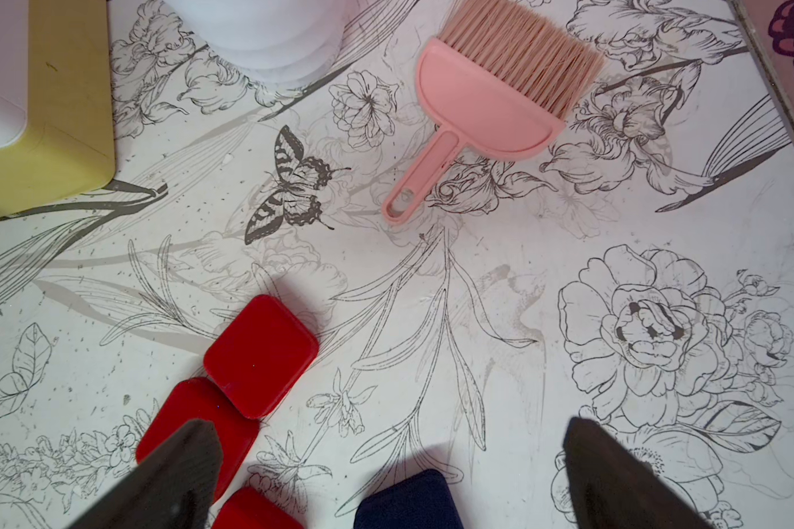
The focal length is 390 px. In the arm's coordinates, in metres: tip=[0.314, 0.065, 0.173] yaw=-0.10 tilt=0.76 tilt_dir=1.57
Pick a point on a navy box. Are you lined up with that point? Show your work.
Navy box: pixel (411, 524)
Where the gripper would land if lowered straight down: (413, 386)
Error right in the picture ≈ -0.001 m
Error up in the picture ≈ -0.066 m
Picture right, in the arm's axes = (cos(yaw), sin(yaw)) = (cos(-0.10), sin(-0.10)) = (0.995, -0.100)
Picture up, in the arm's axes = (-sin(yaw), cos(yaw)) = (0.100, 0.995)
Move = error right × picture right + error up × picture up = -0.001 × (0.995, -0.100) + (-0.066) × (0.100, 0.995) = (-0.008, -0.066) m
New position = tip + move = (0.314, 0.065) + (-0.008, -0.066) = (0.306, -0.001) m
Length of the move = √((-0.008)² + (-0.066)²) = 0.066 m
Lined up (within 0.02 m)? 0.066 ≥ 0.02, so no
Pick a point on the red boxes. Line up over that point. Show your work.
Red boxes: pixel (260, 354)
Where the gripper would land if lowered straight down: (413, 386)
Error right in the picture ≈ -0.097 m
Error up in the picture ≈ 0.017 m
Picture right, in the arm's axes = (cos(yaw), sin(yaw)) = (cos(-0.10), sin(-0.10)) = (0.995, -0.100)
Picture up, in the arm's axes = (-sin(yaw), cos(yaw)) = (0.100, 0.995)
Move = error right × picture right + error up × picture up = -0.097 × (0.995, -0.100) + 0.017 × (0.100, 0.995) = (-0.095, 0.027) m
New position = tip + move = (0.314, 0.065) + (-0.095, 0.027) = (0.219, 0.092) m
Length of the move = √((-0.095)² + 0.027²) = 0.099 m
Lined up already (within 0.02 m)? 0.099 ≥ 0.02, so no
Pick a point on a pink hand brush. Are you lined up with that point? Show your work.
Pink hand brush: pixel (492, 95)
Where the gripper would land if lowered straight down: (413, 386)
Error right in the picture ≈ 0.060 m
Error up in the picture ≈ 0.193 m
Picture right, in the arm's axes = (cos(yaw), sin(yaw)) = (cos(-0.10), sin(-0.10)) = (0.995, -0.100)
Picture up, in the arm's axes = (-sin(yaw), cos(yaw)) = (0.100, 0.995)
Move = error right × picture right + error up × picture up = 0.060 × (0.995, -0.100) + 0.193 × (0.100, 0.995) = (0.079, 0.186) m
New position = tip + move = (0.314, 0.065) + (0.079, 0.186) = (0.393, 0.251) m
Length of the move = √(0.079² + 0.186²) = 0.202 m
Lined up (within 0.02 m)? 0.202 ≥ 0.02, so no
